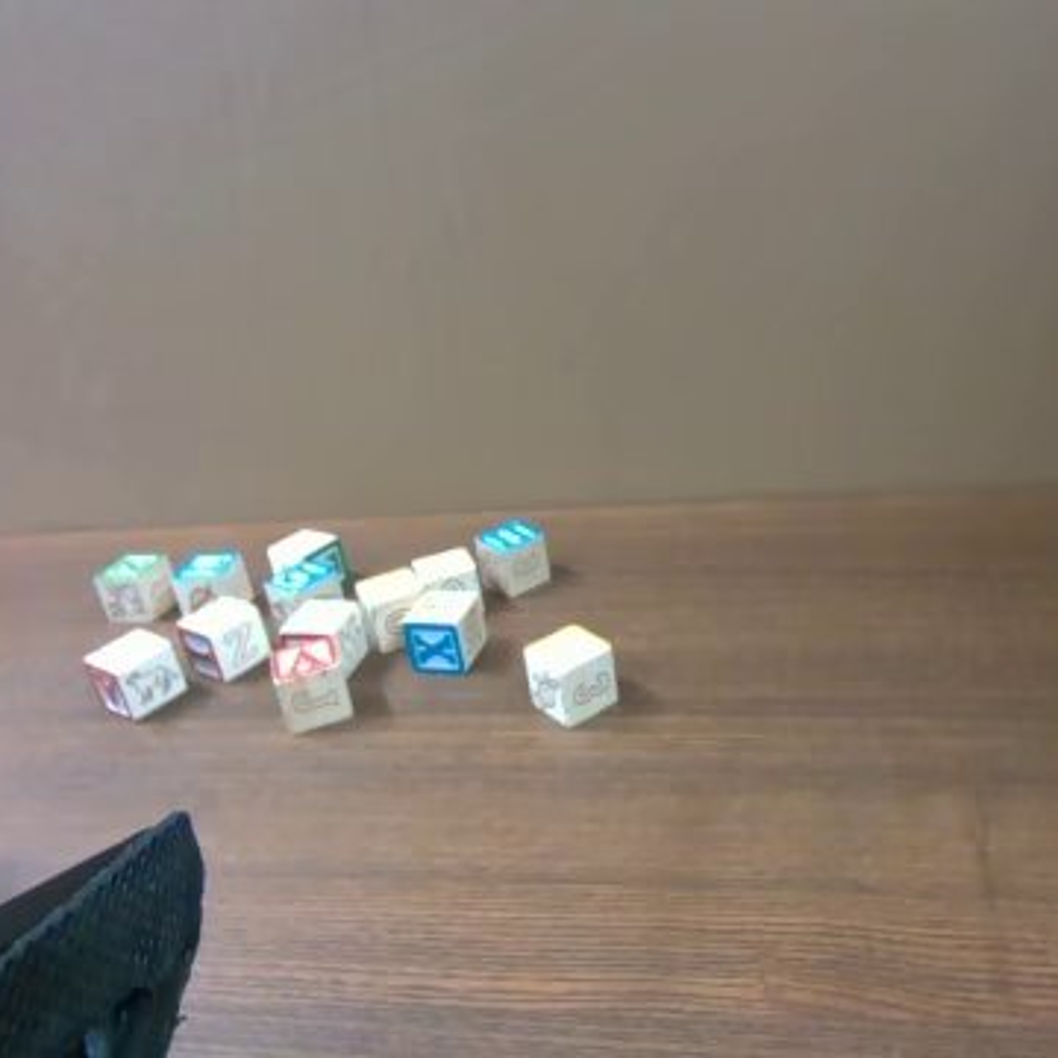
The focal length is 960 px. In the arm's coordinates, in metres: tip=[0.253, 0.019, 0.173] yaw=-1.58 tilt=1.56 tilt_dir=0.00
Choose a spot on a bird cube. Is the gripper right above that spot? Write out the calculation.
Bird cube: pixel (221, 630)
Spot straight below the gripper: below the image
Offset right in the image ≈ -0.237 m
Offset up in the image ≈ 0.332 m
Image right, in the arm's axes = (cos(yaw), sin(yaw)) = (cos(-1.58), sin(-1.58)) = (-0.009, -1.000)
Image up, in the arm's axes = (-sin(yaw), cos(yaw)) = (1.000, -0.009)
Move = offset right · image right + offset up · image up = -0.237 · (-0.009, -1.000) + 0.332 · (1.000, -0.009) = (0.334, 0.234) m
Goal = tip + move = (0.253, 0.019) + (0.334, 0.234) = (0.587, 0.253) m
Length of the move = √(0.334² + 0.234²) = 0.408 m
Lined up (within 0.02 m)? 0.408 ≥ 0.02, so no
